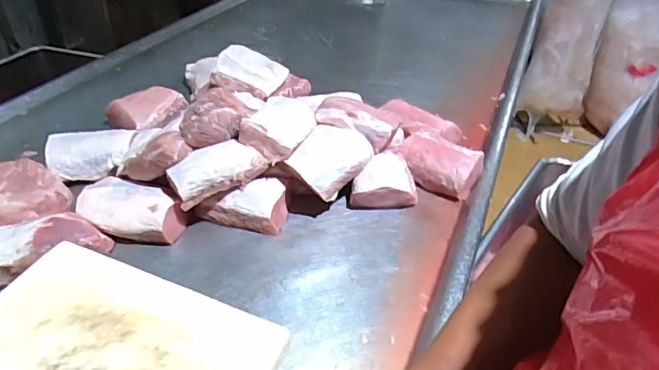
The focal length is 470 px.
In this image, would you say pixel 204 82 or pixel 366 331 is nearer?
pixel 366 331

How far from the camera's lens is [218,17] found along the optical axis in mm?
1800

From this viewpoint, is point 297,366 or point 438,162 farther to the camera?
point 438,162

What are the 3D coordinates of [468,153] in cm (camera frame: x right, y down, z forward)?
(27.6, -6.4, 95.7)

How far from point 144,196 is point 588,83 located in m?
2.517

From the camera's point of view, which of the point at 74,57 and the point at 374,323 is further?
the point at 74,57

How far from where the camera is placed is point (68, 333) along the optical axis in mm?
467

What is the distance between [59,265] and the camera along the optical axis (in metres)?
0.529

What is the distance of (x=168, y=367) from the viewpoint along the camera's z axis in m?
0.443

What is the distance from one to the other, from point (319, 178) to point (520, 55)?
0.968 metres

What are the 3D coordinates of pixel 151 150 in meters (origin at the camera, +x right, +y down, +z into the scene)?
(-0.311, -0.061, 0.815)

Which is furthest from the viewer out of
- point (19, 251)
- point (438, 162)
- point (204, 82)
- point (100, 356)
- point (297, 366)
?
point (204, 82)

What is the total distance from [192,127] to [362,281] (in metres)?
0.400

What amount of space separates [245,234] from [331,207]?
168 mm

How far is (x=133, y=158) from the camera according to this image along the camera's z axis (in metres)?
0.823

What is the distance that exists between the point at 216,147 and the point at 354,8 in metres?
1.497

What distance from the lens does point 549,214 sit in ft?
1.273

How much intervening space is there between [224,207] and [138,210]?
14.5 cm

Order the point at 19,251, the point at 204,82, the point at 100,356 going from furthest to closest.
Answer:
the point at 204,82
the point at 19,251
the point at 100,356

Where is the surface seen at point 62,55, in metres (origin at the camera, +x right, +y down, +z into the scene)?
(-1.140, -0.554, 1.951)

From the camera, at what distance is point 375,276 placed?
76.6 centimetres

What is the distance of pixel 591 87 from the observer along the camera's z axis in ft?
8.390

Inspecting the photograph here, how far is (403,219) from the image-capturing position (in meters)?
0.881
